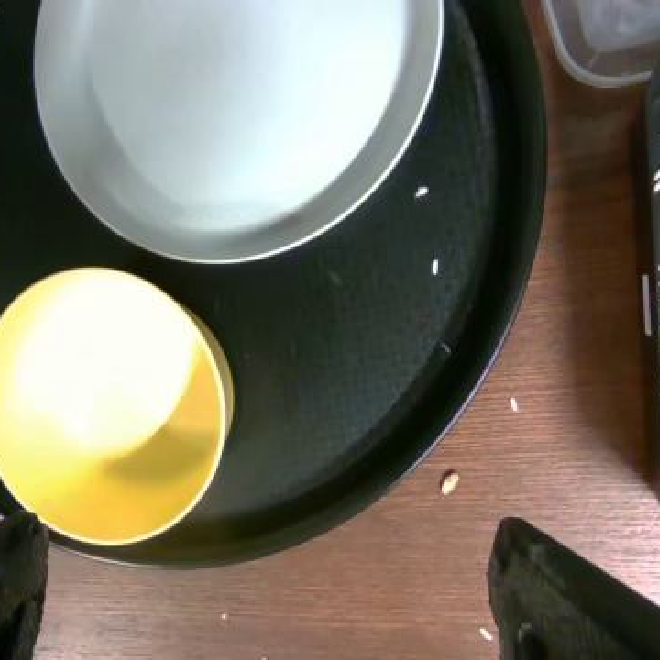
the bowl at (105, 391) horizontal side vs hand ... left
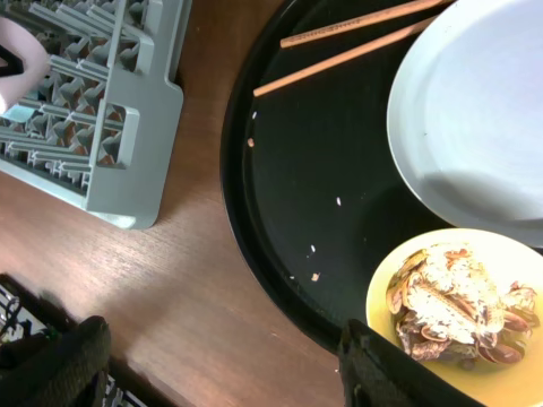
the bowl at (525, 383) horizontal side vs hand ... right
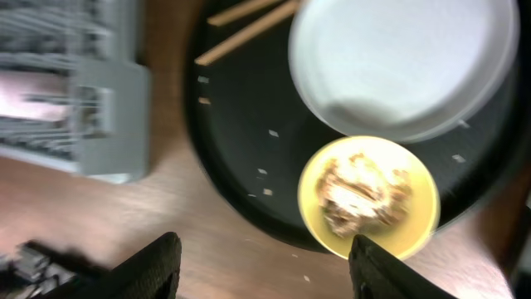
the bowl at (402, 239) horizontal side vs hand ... right
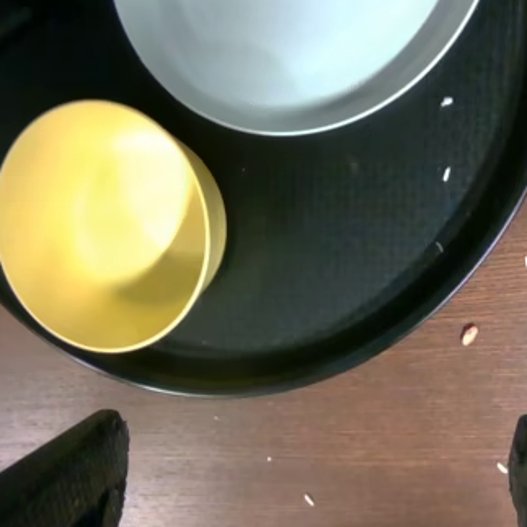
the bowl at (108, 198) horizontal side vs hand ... left
